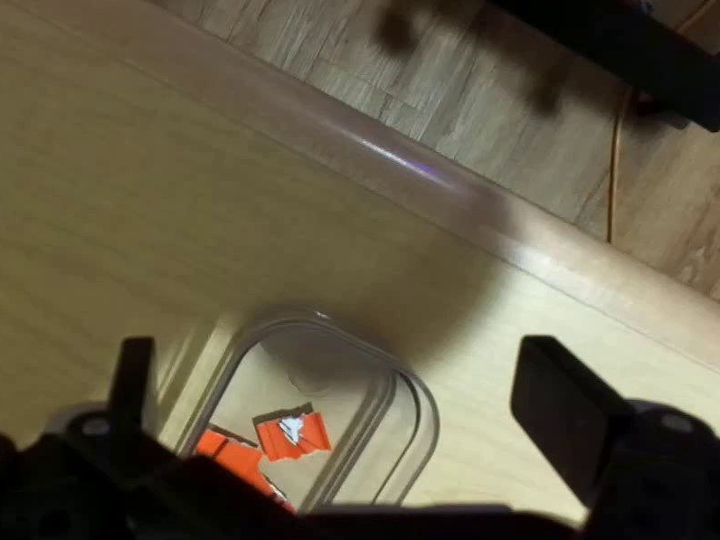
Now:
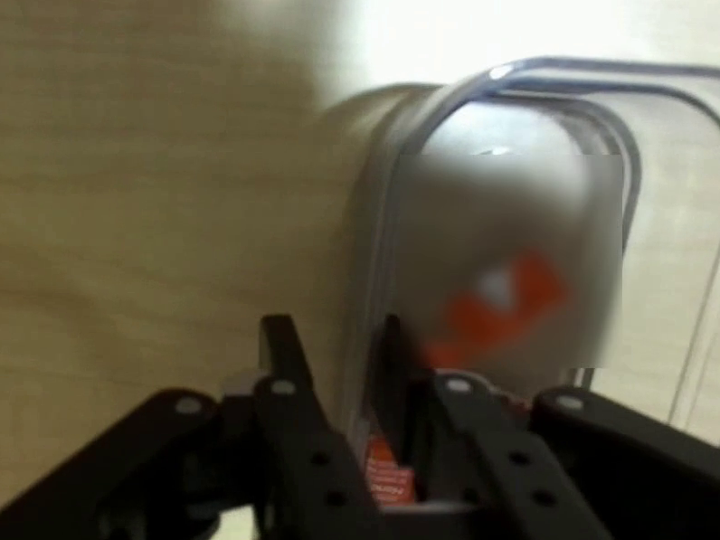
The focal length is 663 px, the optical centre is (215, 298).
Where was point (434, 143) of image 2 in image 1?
[287, 333]
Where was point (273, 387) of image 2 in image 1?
on the gripper
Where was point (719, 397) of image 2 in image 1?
out of view
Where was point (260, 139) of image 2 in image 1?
[189, 290]
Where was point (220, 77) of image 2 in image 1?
[180, 248]
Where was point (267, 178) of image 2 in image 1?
[185, 313]
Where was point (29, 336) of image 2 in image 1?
[9, 344]
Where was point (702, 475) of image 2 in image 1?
on the gripper
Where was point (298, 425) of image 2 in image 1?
on the gripper
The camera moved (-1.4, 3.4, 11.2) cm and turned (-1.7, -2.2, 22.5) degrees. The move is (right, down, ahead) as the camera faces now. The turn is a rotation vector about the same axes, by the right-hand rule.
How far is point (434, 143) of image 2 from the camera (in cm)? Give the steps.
Match in image 1: (287, 333)
Lens distortion: small
Corrected for the turn = (287, 333) rotated by (1.7, 2.2, -22.5) degrees = (316, 279)
Shift in y = 279 - 143 = 136 px
Pixels from centre = 279 - 298 = -19 px
Depth = (focal length × move down - pixels from centre × move ahead) / shift = (663 × 3.4 - (-19) × 11.2) / 136 = (2254.2 - (-212.8)) / 136 = 2467 / 136 = 18.1 cm
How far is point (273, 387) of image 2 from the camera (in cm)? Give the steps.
Match in image 1: it moves with the camera, so can't triangulate
Depth by eye ≈ 12.9 cm
